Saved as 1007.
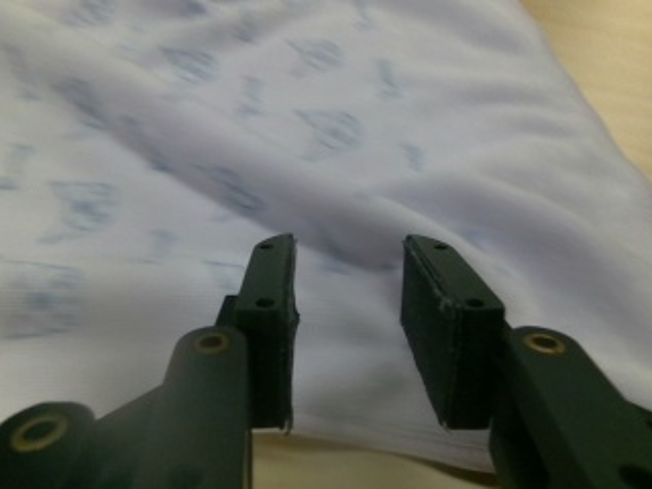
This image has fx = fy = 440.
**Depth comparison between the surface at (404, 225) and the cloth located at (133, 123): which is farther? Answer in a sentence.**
Measured from the camera, the farther of the surface at (404, 225) and the cloth located at (133, 123) is the cloth located at (133, 123).

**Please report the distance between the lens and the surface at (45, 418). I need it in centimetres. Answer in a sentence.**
From the viewpoint of this photo, the surface at (45, 418) is 5.9 cm away.

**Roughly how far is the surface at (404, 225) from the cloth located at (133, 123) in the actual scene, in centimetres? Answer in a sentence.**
The distance from the surface at (404, 225) to the cloth located at (133, 123) is 12.0 cm.

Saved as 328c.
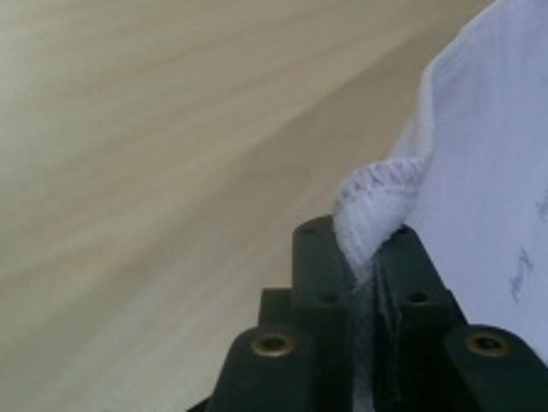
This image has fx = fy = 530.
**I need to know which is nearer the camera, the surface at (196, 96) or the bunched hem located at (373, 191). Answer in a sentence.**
Between the surface at (196, 96) and the bunched hem located at (373, 191), the lens is nearest to the bunched hem located at (373, 191).

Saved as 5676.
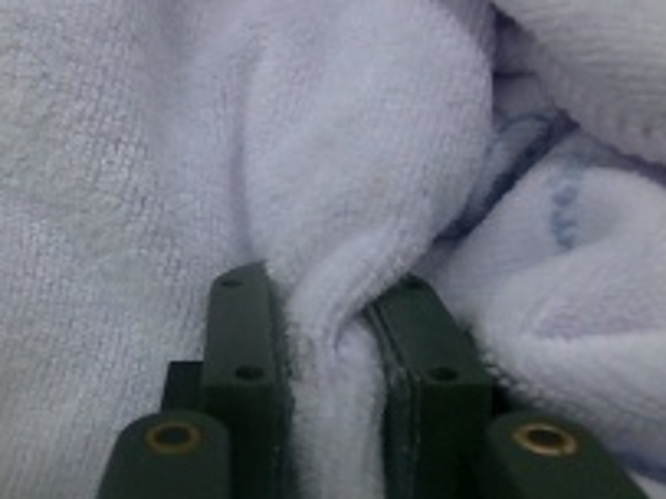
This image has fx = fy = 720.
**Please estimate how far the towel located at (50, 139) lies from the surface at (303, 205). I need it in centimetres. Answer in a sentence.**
The vector from the towel located at (50, 139) to the surface at (303, 205) has a length of 3.6 cm.

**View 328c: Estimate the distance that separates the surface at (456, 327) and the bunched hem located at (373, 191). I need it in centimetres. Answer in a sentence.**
As the crow flies, the surface at (456, 327) to the bunched hem located at (373, 191) is 4.1 cm.

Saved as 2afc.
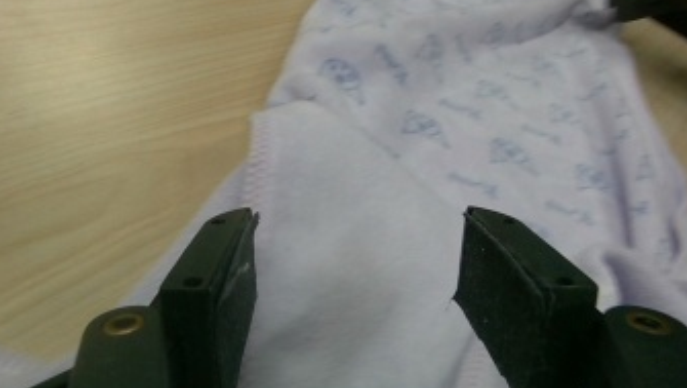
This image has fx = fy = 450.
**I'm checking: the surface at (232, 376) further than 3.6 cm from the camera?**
yes

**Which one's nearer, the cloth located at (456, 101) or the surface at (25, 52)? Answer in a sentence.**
Weighing the cloth located at (456, 101) against the surface at (25, 52) for camera distance, the nearer is the surface at (25, 52).

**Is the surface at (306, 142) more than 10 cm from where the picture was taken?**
yes

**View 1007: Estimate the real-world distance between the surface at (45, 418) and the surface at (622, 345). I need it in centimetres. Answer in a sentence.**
Between the surface at (45, 418) and the surface at (622, 345), the distance is 13.0 cm.

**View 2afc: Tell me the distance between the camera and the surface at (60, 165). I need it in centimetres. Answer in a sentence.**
The estimated depth of the surface at (60, 165) from the camera is 16.7 cm.

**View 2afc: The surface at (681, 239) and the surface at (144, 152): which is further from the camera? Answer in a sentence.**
Comparing the surface at (144, 152) and the surface at (681, 239), the more distant object is the surface at (681, 239).

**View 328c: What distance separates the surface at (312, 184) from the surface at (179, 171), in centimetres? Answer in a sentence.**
The distance of the surface at (312, 184) from the surface at (179, 171) is about 5.8 cm.

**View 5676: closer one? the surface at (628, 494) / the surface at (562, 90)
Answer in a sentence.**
Weighing the surface at (628, 494) against the surface at (562, 90) for camera distance, the nearer is the surface at (628, 494).

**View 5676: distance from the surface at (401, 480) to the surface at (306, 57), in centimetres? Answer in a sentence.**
The distance of the surface at (401, 480) from the surface at (306, 57) is about 7.4 cm.

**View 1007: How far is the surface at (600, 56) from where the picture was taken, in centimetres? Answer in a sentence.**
Relative to the camera, the surface at (600, 56) sits at a depth of 21.9 cm.

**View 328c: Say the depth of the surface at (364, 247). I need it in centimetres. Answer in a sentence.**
The estimated depth of the surface at (364, 247) from the camera is 10.0 cm.

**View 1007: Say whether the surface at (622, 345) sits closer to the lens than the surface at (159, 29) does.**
yes

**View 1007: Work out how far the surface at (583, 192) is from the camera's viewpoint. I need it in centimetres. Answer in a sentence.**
The surface at (583, 192) has a depth from the camera of 16.1 cm.

